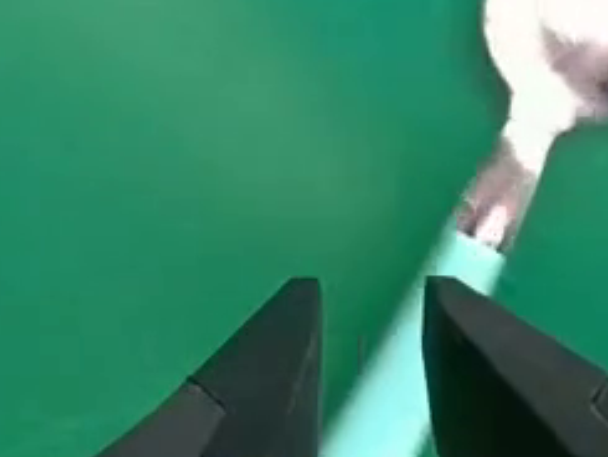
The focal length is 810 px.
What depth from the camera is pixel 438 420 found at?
0.331ft

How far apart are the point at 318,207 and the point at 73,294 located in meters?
0.055

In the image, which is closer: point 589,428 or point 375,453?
point 589,428

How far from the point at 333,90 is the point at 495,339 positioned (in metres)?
0.089

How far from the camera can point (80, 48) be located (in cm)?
17.4

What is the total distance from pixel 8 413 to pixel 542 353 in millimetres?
129

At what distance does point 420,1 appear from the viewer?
16.1 cm

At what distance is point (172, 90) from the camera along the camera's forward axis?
0.170 m

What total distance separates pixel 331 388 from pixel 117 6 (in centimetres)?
9.2

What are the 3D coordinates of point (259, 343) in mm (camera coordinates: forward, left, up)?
(84, 5, -12)

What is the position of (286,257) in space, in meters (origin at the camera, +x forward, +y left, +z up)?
(0.164, 0.003, -0.005)

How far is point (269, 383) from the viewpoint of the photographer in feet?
0.246

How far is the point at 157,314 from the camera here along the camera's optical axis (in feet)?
0.555

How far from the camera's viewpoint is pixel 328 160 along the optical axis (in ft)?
0.536

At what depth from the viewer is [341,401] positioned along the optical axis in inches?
6.35

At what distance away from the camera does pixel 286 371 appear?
77 millimetres

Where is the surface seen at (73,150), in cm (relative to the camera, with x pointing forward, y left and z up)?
(17.4, 4.9, 1.7)

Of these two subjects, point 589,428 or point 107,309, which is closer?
point 589,428

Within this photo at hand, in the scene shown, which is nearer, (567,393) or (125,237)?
(567,393)

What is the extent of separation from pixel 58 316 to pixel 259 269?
0.147 feet

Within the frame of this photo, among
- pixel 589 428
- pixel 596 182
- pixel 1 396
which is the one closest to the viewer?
pixel 589 428

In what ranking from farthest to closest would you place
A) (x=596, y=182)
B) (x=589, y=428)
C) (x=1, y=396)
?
1. (x=1, y=396)
2. (x=596, y=182)
3. (x=589, y=428)

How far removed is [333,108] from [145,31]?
1.75 inches
